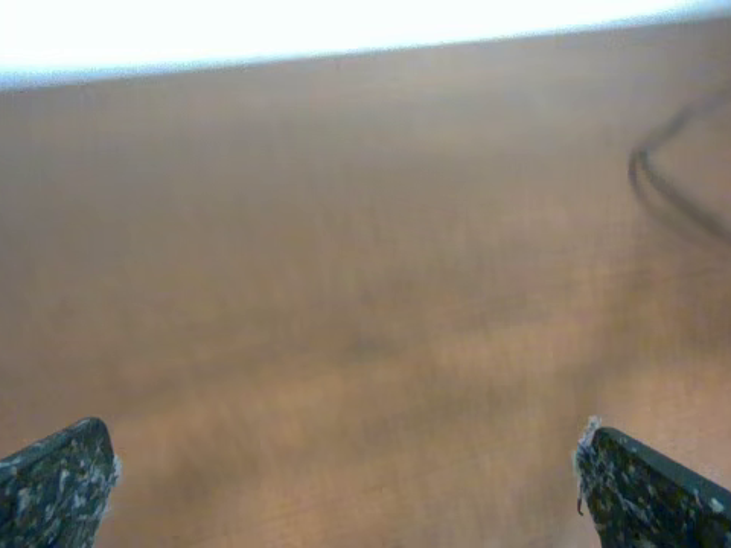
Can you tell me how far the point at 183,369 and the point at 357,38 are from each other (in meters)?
0.465

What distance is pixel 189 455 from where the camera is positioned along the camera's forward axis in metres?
0.210

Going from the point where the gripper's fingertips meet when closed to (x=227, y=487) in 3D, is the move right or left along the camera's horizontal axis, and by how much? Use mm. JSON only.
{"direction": "left", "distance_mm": 54}

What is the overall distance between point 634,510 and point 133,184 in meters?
0.360

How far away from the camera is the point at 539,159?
0.396 meters

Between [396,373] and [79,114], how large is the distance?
373 millimetres

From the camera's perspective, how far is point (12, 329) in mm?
255

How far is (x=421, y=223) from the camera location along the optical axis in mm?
332

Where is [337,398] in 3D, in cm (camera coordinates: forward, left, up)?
(23.4, 1.3, -5.9)

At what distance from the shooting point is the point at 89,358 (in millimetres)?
244

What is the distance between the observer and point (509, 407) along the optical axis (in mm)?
233

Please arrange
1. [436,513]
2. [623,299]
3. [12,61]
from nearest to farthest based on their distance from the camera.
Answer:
[436,513] < [623,299] < [12,61]

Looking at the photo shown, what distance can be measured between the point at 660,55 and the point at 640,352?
0.473m

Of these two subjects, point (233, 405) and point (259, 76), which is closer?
point (233, 405)

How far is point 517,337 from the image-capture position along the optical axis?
0.264 m

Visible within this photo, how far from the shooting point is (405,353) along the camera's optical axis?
0.832 ft

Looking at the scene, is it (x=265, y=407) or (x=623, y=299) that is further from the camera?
(x=623, y=299)

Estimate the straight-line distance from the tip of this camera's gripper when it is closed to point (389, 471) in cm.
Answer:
12.5

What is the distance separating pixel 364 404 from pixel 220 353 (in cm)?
7.8

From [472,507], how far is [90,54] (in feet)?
1.769

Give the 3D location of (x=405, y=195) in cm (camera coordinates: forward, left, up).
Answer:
(35.3, -2.9, 5.6)

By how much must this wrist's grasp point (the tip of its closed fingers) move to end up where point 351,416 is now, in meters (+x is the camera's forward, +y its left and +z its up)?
(0.132, 0.004, -0.031)

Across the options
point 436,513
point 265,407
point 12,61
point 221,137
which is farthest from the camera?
point 12,61

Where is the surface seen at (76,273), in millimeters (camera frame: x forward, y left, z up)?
(286, 169, 0)

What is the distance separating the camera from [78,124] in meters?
0.415

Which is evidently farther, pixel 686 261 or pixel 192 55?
pixel 192 55

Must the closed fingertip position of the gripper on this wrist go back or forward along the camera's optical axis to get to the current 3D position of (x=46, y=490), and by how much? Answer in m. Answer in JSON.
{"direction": "back", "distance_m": 0.022}
